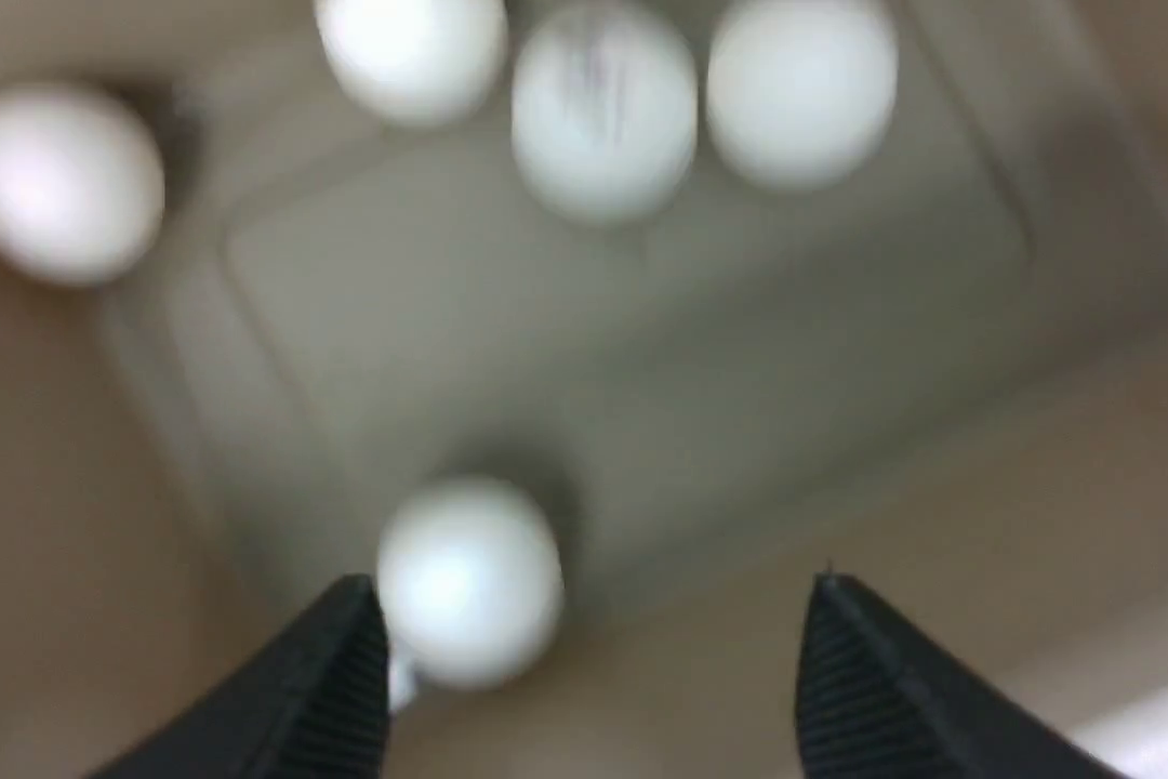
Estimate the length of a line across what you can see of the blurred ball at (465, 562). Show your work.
Physical size ≈ 4.4 cm
Edge pixels: (449, 479), (491, 688)
Size in pixels = √((491 - 449)² + (688 - 479)²) = 213 px
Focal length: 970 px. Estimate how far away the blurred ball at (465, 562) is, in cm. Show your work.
Depth = focal length × physical size / size in pixels = 970 × 4.4 / 213 = 20.0 cm
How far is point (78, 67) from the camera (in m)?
0.205
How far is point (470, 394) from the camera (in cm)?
21.9
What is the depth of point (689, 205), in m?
0.224
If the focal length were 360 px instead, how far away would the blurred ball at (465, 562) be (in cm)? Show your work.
Depth = focal length × physical size / size in pixels = 360 × 4.4 / 213 = 7.4 cm
